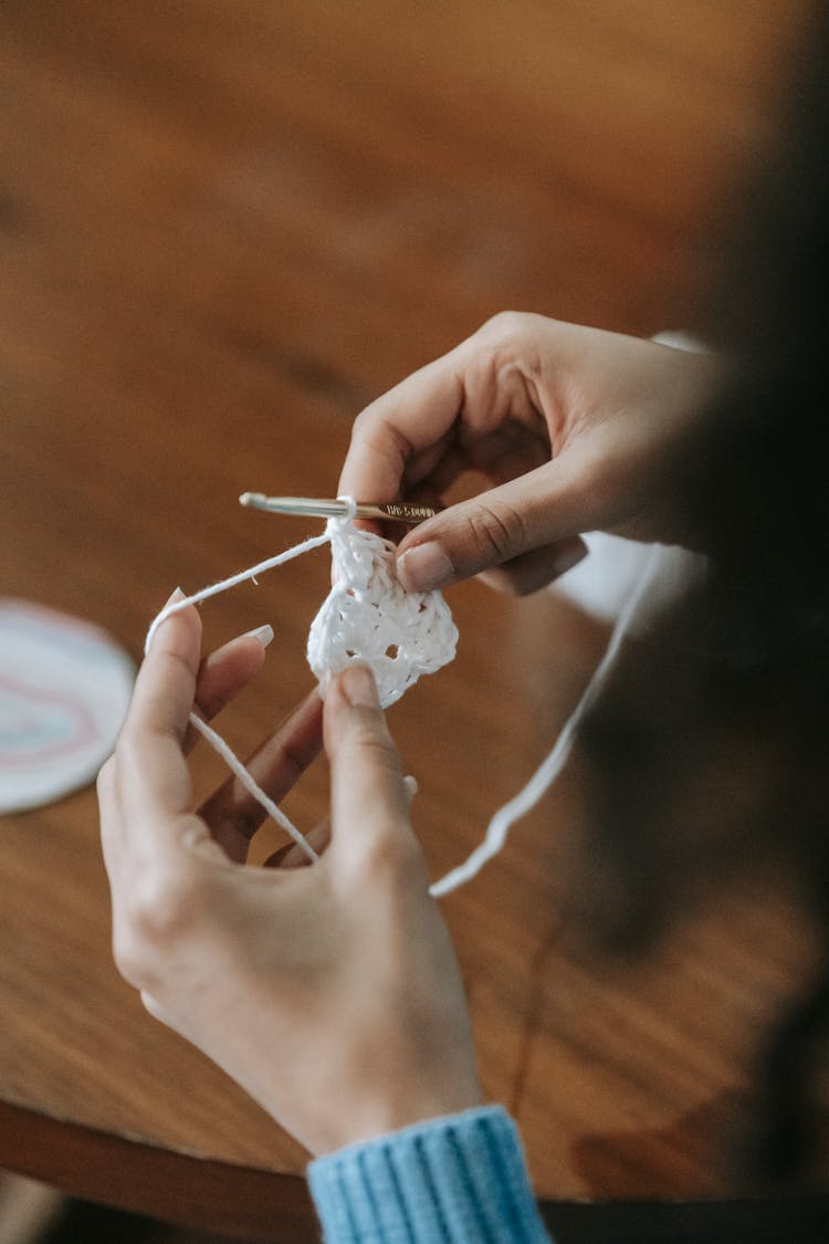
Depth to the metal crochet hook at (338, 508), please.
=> 0.586 metres
